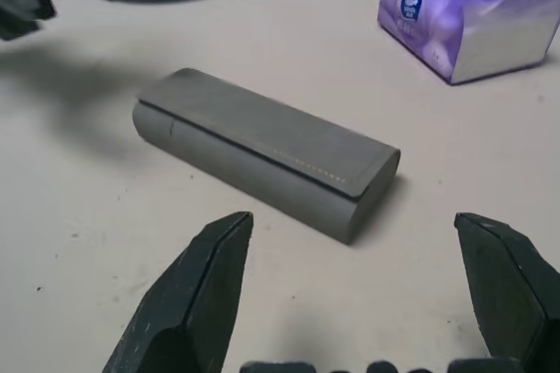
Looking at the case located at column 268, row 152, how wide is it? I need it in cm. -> 5.8 centimeters
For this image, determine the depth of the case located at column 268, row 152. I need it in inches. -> 8.1 inches
